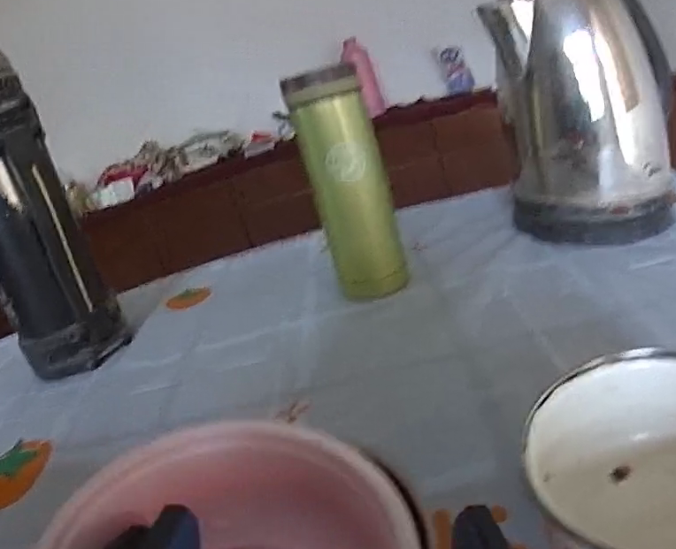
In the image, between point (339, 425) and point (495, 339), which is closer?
point (339, 425)

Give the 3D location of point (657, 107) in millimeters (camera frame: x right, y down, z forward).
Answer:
(276, -159, 402)

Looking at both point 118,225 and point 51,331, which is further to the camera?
point 118,225

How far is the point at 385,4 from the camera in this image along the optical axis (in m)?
2.227

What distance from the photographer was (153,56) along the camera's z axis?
7.602 ft

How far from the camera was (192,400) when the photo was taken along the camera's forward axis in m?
0.363

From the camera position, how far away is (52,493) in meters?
0.300

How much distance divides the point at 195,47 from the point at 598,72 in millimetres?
2276

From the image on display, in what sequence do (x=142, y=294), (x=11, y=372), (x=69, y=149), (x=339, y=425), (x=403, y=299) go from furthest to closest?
1. (x=69, y=149)
2. (x=142, y=294)
3. (x=11, y=372)
4. (x=403, y=299)
5. (x=339, y=425)

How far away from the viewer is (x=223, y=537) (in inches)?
6.79

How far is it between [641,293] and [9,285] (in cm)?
53.1

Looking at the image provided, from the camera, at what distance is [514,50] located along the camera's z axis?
407mm

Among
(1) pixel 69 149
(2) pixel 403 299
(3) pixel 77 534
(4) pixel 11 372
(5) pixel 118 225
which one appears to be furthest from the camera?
(1) pixel 69 149

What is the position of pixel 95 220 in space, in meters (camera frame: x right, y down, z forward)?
(-1.052, -0.270, 2.214)

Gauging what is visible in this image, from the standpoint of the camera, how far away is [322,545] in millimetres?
160

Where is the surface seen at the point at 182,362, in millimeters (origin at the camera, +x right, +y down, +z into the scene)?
(-127, 70, 426)

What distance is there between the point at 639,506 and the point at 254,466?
15.3cm

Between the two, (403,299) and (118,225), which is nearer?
(403,299)

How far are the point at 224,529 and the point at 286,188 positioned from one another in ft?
6.699

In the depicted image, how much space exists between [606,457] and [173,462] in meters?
0.179

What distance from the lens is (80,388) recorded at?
44.5 centimetres

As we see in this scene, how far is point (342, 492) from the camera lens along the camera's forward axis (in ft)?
0.506

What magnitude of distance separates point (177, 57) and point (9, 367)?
2111mm
